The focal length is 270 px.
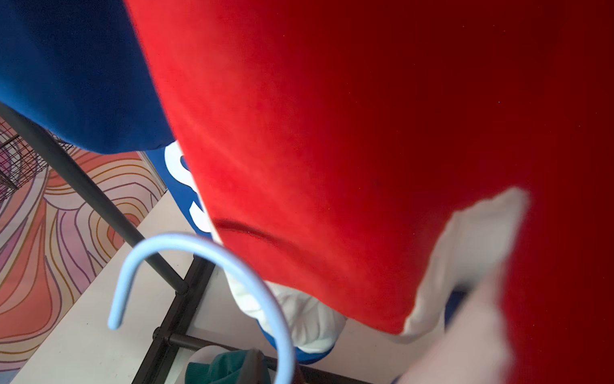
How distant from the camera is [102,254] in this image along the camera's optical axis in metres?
0.655

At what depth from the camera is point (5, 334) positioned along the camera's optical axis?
0.476 meters

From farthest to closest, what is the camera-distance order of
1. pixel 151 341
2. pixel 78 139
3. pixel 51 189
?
pixel 51 189, pixel 151 341, pixel 78 139

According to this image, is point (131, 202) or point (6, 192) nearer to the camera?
point (6, 192)

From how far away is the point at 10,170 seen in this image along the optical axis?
46.4cm

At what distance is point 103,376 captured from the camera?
425 mm

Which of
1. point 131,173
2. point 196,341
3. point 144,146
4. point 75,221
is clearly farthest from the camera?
point 131,173

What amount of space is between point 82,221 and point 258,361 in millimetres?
758

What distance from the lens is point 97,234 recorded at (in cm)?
64.0

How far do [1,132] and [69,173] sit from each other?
33.9 cm

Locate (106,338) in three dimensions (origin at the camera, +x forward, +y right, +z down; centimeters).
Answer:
(47.4, -39.6, 27.0)

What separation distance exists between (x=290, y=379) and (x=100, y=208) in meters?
0.372

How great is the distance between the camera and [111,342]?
0.468 m

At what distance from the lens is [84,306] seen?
1.748 ft

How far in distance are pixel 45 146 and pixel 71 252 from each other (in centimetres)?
46.3

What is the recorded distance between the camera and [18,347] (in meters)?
0.495

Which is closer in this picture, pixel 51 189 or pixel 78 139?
pixel 78 139

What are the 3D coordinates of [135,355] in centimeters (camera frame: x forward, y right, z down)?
(44.4, -31.4, 27.8)

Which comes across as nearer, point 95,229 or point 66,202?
point 66,202

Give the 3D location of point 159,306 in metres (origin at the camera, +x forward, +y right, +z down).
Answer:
(0.506, -0.301, 0.218)

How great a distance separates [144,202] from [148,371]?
19.87 inches

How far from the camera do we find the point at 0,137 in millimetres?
444

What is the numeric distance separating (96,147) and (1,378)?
0.714m
